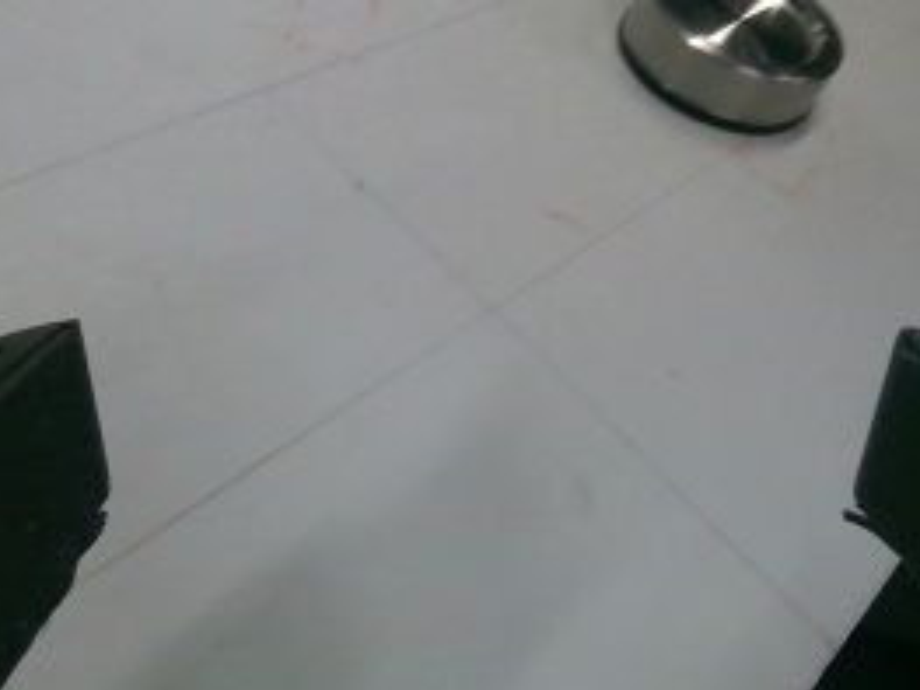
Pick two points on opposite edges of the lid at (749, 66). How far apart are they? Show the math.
Physical size: about 6.7 cm
Opposite edges: (631, 66), (837, 66)
Size in pixels = 837 - 631 = 206 px
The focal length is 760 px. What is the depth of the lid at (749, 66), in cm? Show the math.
Distance from the camera = focal length * physical size / size in pixels = 760 * 6.7 / 206 = 24.7 cm
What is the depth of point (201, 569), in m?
0.138
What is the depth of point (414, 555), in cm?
14.9
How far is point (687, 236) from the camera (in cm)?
21.6
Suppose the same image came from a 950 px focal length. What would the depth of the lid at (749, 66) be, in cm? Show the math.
Distance from the camera = focal length * physical size / size in pixels = 950 * 6.7 / 206 = 30.9 cm
